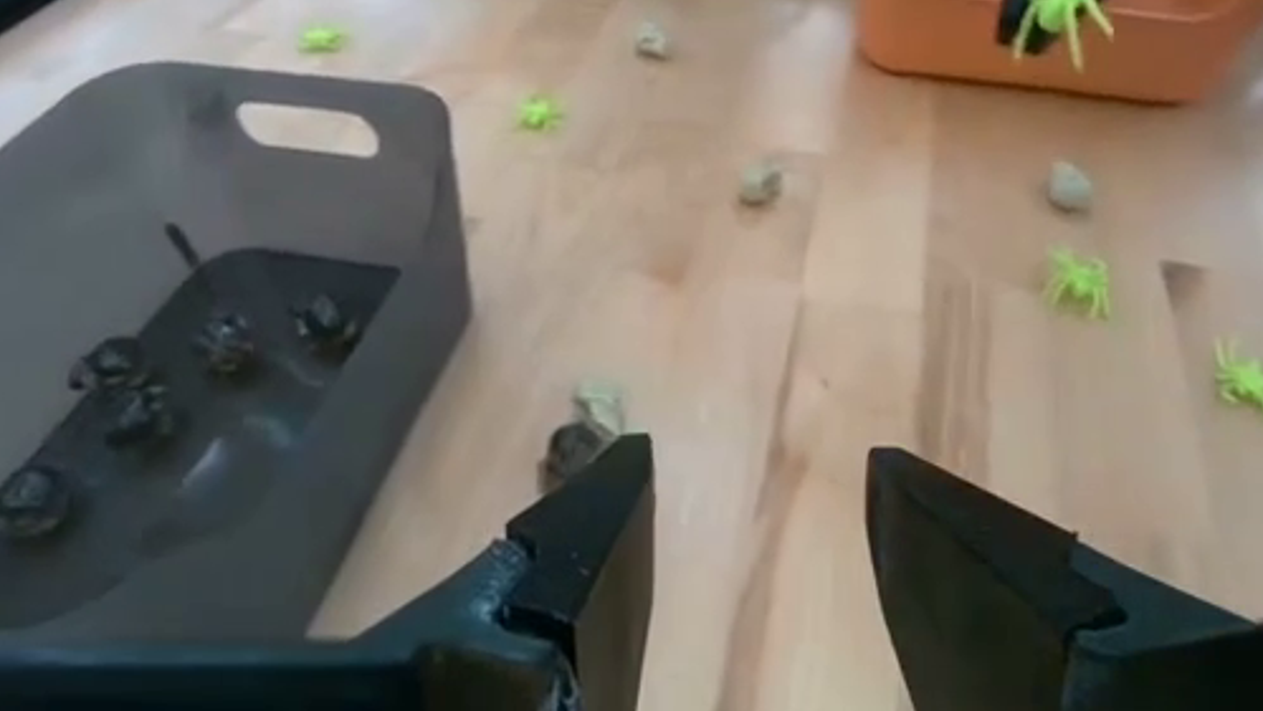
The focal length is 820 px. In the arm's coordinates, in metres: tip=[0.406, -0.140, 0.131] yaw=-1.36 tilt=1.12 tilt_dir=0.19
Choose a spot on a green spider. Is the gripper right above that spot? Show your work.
Green spider: pixel (1256, 383)
Going straight down, the gripper lands: below the image
Offset right in the image ≈ 0.199 m
Offset up in the image ≈ 0.127 m
Image right, in the arm's axes = (cos(yaw), sin(yaw)) = (cos(-1.36), sin(-1.36)) = (0.209, -0.978)
Image up, in the arm's axes = (-sin(yaw), cos(yaw)) = (0.978, 0.209)
Move = offset right * image right + offset up * image up = 0.199 * (0.209, -0.978) + 0.127 * (0.978, 0.209) = (0.166, -0.168) m
Goal = tip + move = (0.406, -0.140) + (0.166, -0.168) = (0.572, -0.308) m
Length of the move = sqrt(0.166^2 + (-0.168)^2) = 0.236 m
Lined up (within 0.02 m)? 0.236 >= 0.02, so no
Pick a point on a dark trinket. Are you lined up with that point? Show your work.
Dark trinket: pixel (18, 512)
Going straight down, the gripper lands: below the image
Offset right in the image ≈ -0.209 m
Offset up in the image ≈ 0.074 m
Image right, in the arm's axes = (cos(yaw), sin(yaw)) = (cos(-1.36), sin(-1.36)) = (0.209, -0.978)
Image up, in the arm's axes = (-sin(yaw), cos(yaw)) = (0.978, 0.209)
Move = offset right * image right + offset up * image up = -0.209 * (0.209, -0.978) + 0.074 * (0.978, 0.209) = (0.029, 0.220) m
Goal = tip + move = (0.406, -0.140) + (0.029, 0.220) = (0.435, 0.080) m
Length of the move = sqrt(0.029^2 + 0.220^2) = 0.222 m
Lined up (within 0.02 m)? 0.222 >= 0.02, so no
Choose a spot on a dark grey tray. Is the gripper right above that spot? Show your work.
Dark grey tray: pixel (36, 266)
Going straight down, the gripper lands: below the image
Offset right in the image ≈ -0.221 m
Offset up in the image ≈ 0.144 m
Image right, in the arm's axes = (cos(yaw), sin(yaw)) = (cos(-1.36), sin(-1.36)) = (0.209, -0.978)
Image up, in the arm's axes = (-sin(yaw), cos(yaw)) = (0.978, 0.209)
Move = offset right * image right + offset up * image up = -0.221 * (0.209, -0.978) + 0.144 * (0.978, 0.209) = (0.095, 0.246) m
Goal = tip + move = (0.406, -0.140) + (0.095, 0.246) = (0.501, 0.106) m
Length of the move = sqrt(0.095^2 + 0.246^2) = 0.264 m
Lined up (within 0.02 m)? 0.264 >= 0.02, so no
